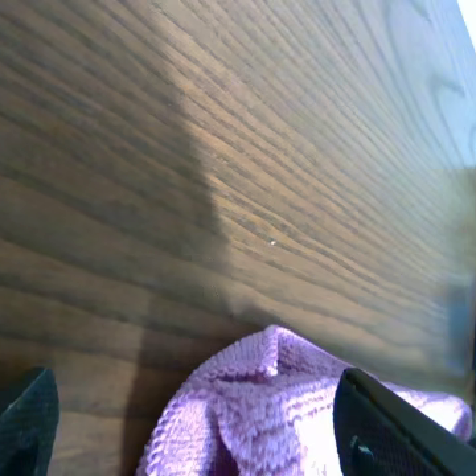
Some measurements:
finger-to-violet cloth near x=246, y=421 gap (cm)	2
